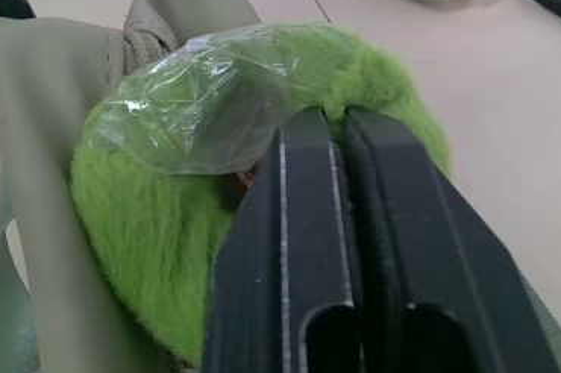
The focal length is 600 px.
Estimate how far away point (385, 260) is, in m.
0.061
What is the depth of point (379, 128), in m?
0.092
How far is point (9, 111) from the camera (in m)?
0.117
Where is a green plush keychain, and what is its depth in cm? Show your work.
Pixel: (185, 123)
Edge pixels: (102, 267), (382, 51)
Size in pixels = sqrt((382 - 102)**2 + (267 - 51)**2) = 354 px
Physical size ~ 6.1 cm
Distance from the camera = focal length * physical size / size in pixels = 600 * 6.1 / 354 = 10.3 cm
